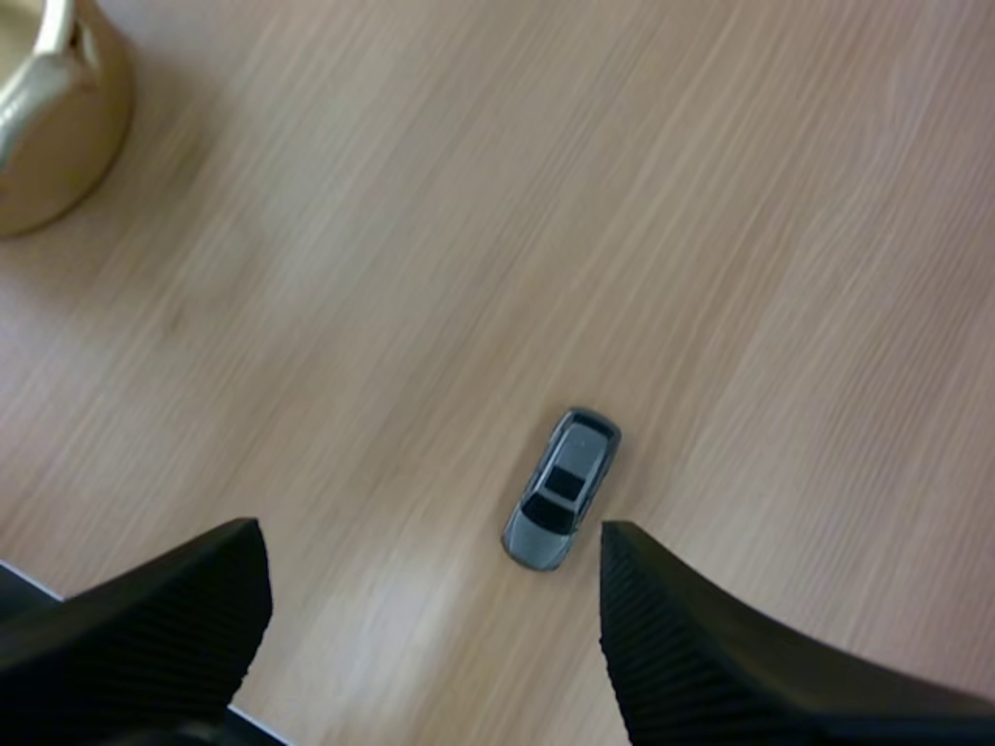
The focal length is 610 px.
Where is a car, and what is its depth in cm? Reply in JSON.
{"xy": [585, 439], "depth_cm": 23.9}
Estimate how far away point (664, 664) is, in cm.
8.1
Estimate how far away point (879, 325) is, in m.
0.264
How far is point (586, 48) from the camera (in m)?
0.270
